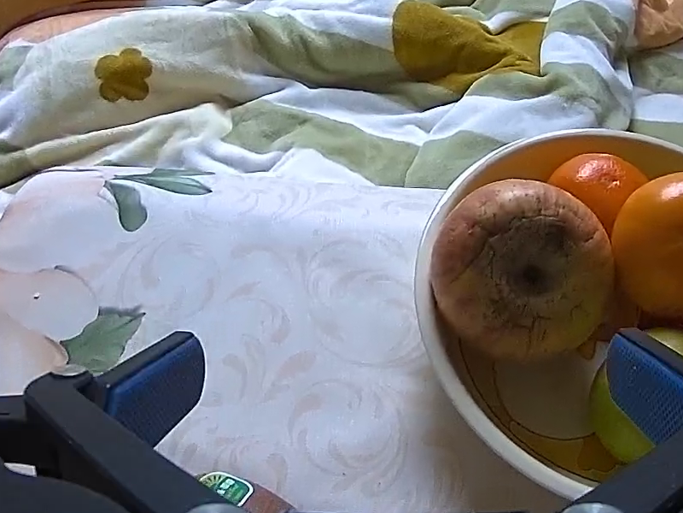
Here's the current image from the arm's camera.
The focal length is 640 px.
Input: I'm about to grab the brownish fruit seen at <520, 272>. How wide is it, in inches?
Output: Something like 2.7 in.
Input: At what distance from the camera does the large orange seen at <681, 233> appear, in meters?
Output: The camera is 0.217 m from the large orange seen at <681, 233>.
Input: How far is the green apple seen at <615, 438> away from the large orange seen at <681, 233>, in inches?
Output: Approximately 3.1 in.
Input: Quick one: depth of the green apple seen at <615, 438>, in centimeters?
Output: 21.4 cm, roughly.
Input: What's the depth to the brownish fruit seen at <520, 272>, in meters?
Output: 0.223 m from the camera.
